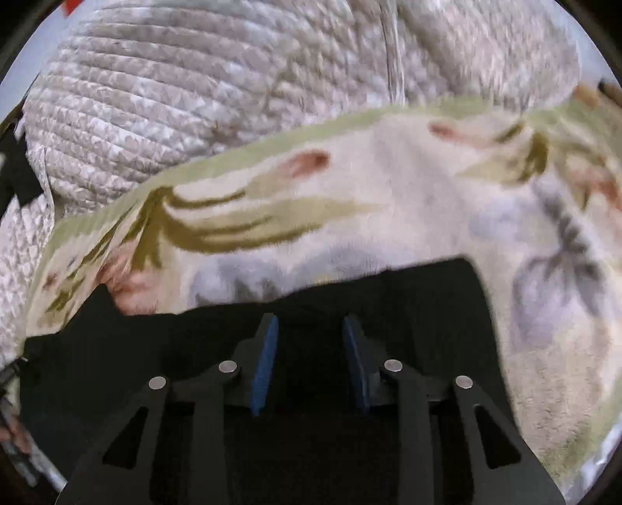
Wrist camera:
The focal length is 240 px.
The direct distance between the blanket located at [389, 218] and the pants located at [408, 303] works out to 9.0 cm.
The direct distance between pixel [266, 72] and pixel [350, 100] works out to 14.5 cm.
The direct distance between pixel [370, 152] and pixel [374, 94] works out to 18.6 cm.
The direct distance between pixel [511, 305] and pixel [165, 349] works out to 23.4 cm.
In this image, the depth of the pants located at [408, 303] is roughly 11.2 cm.
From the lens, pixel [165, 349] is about 13.3 cm away.
